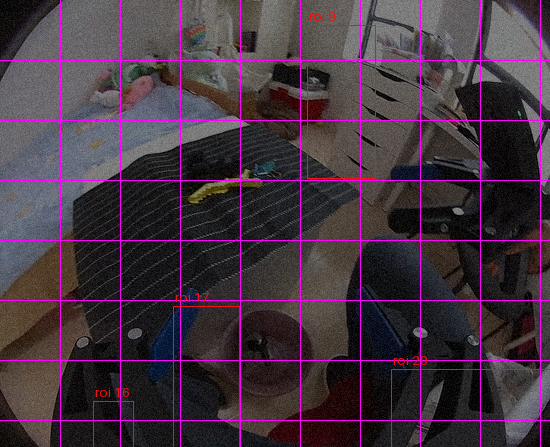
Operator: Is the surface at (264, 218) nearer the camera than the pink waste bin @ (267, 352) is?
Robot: Yep
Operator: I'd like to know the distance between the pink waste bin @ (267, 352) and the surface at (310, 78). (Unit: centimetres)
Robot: 169.3 centimetres
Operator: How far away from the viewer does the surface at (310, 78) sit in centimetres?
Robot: 126.4 centimetres
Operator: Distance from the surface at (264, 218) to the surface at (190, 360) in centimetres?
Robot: 49.9 centimetres
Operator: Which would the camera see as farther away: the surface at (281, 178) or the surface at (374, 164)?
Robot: The surface at (374, 164)
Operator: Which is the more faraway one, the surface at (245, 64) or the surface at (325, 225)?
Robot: The surface at (245, 64)
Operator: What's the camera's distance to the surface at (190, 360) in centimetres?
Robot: 49.1 centimetres
